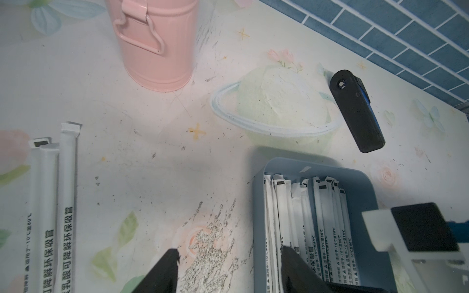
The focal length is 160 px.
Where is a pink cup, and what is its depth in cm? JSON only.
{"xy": [154, 26], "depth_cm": 14.8}
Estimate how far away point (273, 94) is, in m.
0.292
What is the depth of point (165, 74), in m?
0.202
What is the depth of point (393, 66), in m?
0.476
